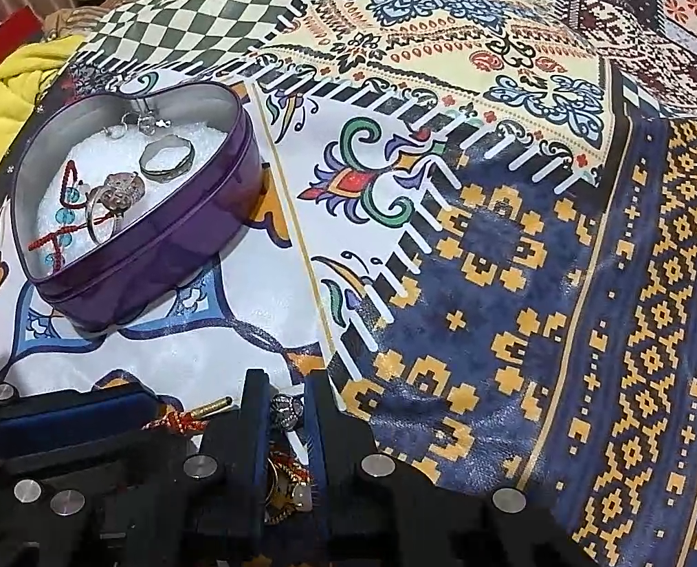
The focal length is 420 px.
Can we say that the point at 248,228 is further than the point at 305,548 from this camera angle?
Yes

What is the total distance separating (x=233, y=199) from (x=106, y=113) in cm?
7.9

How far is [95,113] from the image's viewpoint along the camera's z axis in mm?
149

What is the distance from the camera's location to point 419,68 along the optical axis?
0.158 m

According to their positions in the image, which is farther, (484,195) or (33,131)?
(33,131)

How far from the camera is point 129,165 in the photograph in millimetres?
137

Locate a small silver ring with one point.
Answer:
(288, 410)

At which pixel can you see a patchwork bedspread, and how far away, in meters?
(532, 252), 0.139 meters

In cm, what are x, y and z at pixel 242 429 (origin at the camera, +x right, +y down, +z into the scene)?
(-2.2, 3.2, 8.7)

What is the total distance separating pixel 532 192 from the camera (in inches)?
5.65

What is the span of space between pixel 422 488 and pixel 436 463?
0.040 meters

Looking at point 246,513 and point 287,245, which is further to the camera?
point 287,245

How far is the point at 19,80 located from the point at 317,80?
40.9 centimetres

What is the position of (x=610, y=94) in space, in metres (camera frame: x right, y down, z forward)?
(0.125, -0.084, 0.155)

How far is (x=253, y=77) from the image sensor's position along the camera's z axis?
0.564 ft

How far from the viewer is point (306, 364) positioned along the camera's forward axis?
123mm

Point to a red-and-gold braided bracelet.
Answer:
[190,420]

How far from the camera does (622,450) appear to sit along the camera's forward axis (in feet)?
0.344

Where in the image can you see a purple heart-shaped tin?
[182, 252]

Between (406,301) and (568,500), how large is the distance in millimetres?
80

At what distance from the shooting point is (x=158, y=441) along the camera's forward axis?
4.09 inches
